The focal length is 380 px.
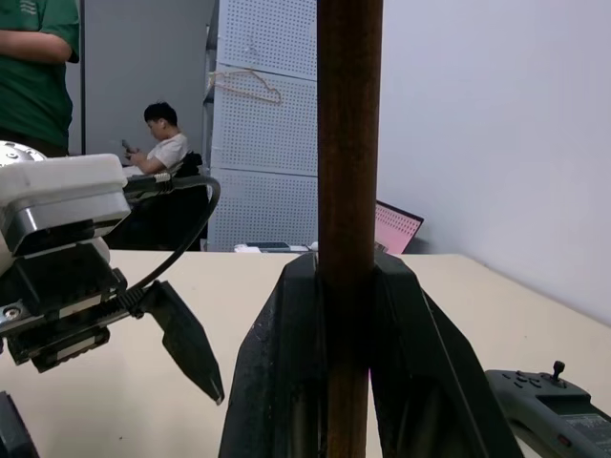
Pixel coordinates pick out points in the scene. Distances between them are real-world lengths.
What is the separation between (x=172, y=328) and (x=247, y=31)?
1200mm

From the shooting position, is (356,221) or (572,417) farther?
(572,417)

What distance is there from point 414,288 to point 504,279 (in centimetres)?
71.2

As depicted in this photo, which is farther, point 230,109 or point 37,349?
point 230,109

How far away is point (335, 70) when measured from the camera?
0.069m

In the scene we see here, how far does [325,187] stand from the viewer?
75 millimetres

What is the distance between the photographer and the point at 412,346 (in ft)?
0.203

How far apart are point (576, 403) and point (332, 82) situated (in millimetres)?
353

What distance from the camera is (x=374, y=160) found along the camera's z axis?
0.074 meters

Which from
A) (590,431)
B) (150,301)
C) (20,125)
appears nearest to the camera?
(150,301)

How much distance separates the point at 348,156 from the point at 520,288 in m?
0.702

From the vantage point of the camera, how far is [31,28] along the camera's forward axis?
3.318ft

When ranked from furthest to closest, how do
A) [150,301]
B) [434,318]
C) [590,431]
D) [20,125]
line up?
[20,125], [590,431], [150,301], [434,318]

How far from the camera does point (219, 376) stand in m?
0.186

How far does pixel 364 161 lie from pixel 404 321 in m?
0.031

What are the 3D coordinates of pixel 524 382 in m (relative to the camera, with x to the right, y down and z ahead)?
(0.187, 0.128, 0.307)

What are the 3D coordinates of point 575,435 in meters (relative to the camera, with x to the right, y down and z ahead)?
(0.194, 0.146, 0.260)

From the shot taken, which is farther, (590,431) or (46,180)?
(590,431)

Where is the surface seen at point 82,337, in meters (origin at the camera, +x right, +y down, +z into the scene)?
(-0.109, 0.055, 0.186)

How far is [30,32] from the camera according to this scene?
1.009 meters

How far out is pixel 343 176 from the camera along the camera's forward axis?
7.3 cm

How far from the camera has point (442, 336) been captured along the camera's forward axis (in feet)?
0.214
